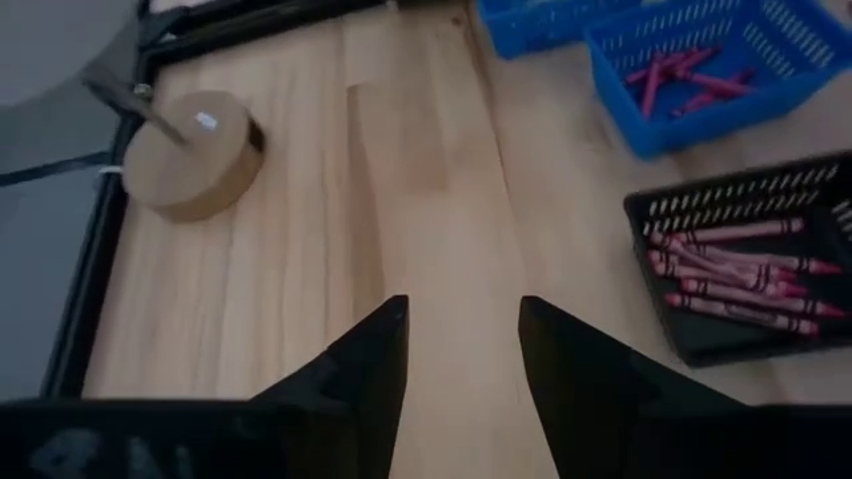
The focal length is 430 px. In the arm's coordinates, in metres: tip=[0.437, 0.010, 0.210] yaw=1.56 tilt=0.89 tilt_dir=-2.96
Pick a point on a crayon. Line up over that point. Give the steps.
Crayon: pixel (776, 321)
Going straight down, the gripper lands at: (518, 422)
Error right in the image ≈ 0.166 m
Error up in the image ≈ 0.053 m
Image right, in the arm's axes = (cos(yaw), sin(yaw)) = (cos(1.56), sin(1.56)) = (0.011, 1.000)
Image up, in the arm's axes = (-sin(yaw), cos(yaw)) = (-1.000, 0.011)
Move = error right * image right + error up * image up = 0.166 * (0.011, 1.000) + 0.053 * (-1.000, 0.011) = (-0.051, 0.167) m
Goal = tip + move = (0.437, 0.010) + (-0.051, 0.167) = (0.386, 0.177) m
Distance to move = sqrt((-0.051)^2 + 0.167^2) = 0.175 m
Lined up before moving (within 0.02 m)? 0.175 >= 0.02, so no
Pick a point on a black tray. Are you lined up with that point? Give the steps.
Black tray: pixel (800, 188)
Going straight down, the gripper lands at: (518, 422)
Error right in the image ≈ 0.198 m
Error up in the image ≈ 0.132 m
Image right, in the arm's axes = (cos(yaw), sin(yaw)) = (cos(1.56), sin(1.56)) = (0.011, 1.000)
Image up, in the arm's axes = (-sin(yaw), cos(yaw)) = (-1.000, 0.011)
Move = error right * image right + error up * image up = 0.198 * (0.011, 1.000) + 0.132 * (-1.000, 0.011) = (-0.130, 0.199) m
Goal = tip + move = (0.437, 0.010) + (-0.130, 0.199) = (0.307, 0.209) m
Distance to move = sqrt((-0.130)^2 + 0.199^2) = 0.238 m
Lined up (within 0.02 m)? 0.238 >= 0.02, so no
